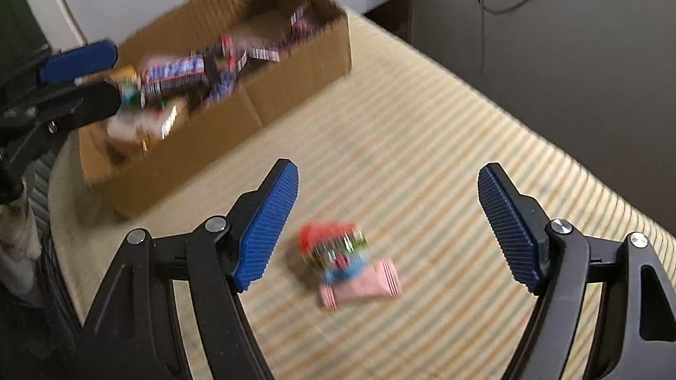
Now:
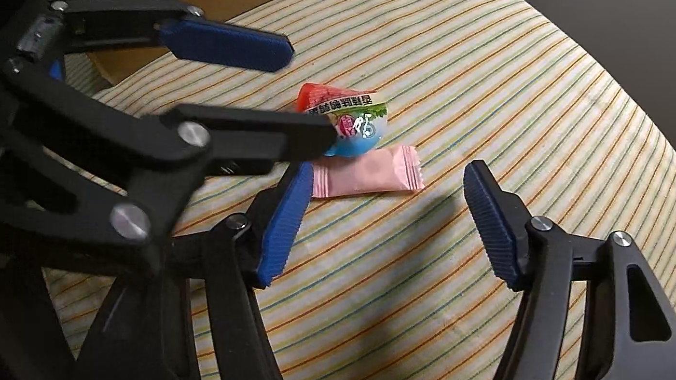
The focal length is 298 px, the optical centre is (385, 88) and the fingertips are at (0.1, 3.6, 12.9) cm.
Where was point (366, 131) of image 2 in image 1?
[354, 260]
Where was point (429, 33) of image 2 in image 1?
[396, 157]
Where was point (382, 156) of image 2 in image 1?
[369, 272]
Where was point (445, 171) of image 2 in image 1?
[418, 275]
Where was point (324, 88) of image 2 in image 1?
[317, 228]
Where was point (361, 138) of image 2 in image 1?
[351, 266]
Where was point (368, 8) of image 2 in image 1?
[341, 138]
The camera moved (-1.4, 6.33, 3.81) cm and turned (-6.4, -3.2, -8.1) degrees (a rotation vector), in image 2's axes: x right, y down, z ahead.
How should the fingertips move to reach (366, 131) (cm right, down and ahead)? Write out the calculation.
In image 1: (354, 260)
Lens distortion: too large to triangulate
Depth by eye ~ 12.8 cm
Right of the camera = (x - centre x) * depth / focal length = (366 - 385) * 12.8 / 298 = -0.8 cm
Down from the camera = (y - centre y) * depth / focal length = (131 - 88) * 12.8 / 298 = 1.8 cm
Offset = (right, down, depth) - fingertips = (-0.8, 1.8, 12.8) - (0.1, 3.6, 12.9) = (-0.9, -1.8, -0.1) cm
Is that point where the fingertips would close? maybe
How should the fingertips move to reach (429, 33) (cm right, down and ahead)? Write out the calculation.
In image 1: (396, 157)
Lens distortion: small
Corrected for the turn = (396, 157) rotated by (6.4, 3.2, 8.1) degrees = (405, 125)
Shift in y = 125 - 33 = 92 px
Pixels from centre = 125 - 88 = 37 px
Depth = (focal length * move down - pixels from centre * move ahead) / shift = (298 * 6.33 - 37 * 3.81) / 92 = (1886.34 - 140.97) / 92 = 1745.37 / 92 = 19.0 cm
Right of the camera = (x - centre x) * depth / focal length = (429 - 385) * 19.0 / 298 = 2.8 cm
Down from the camera = (y - centre y) * depth / focal length = (33 - 88) * 19.0 / 298 = -3.5 cm
Offset = (right, down, depth) - fingertips = (2.8, -3.5, 19.0) - (0.1, 3.6, 12.9) = (2.7, -7.1, 6.1) cm
Is that point where the fingertips would close? no
